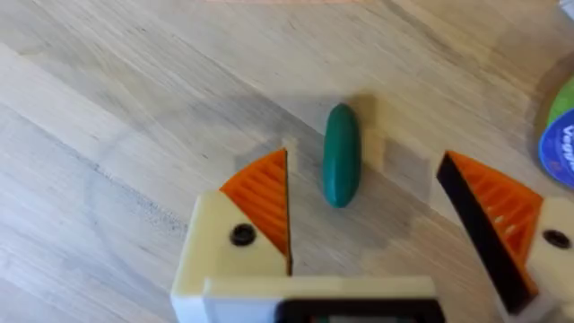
[request] Tell me the distance from the viewpoint to the spot at pixel (137, 227).
[reply] 30.6 centimetres.
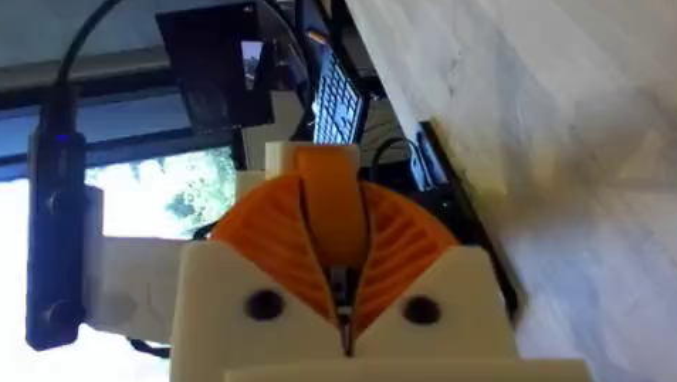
[request] Tell me the distance from the viewpoint to the spot at pixel (168, 165).
[reply] 304.8 centimetres.
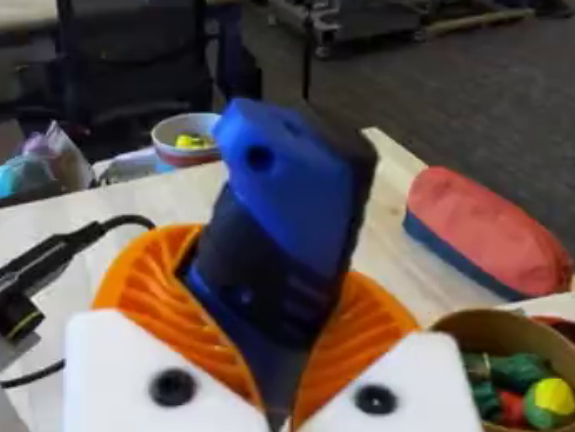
[request] Tell me the distance from the viewpoint to the spot at pixel (442, 114).
[reply] 336.1 centimetres.
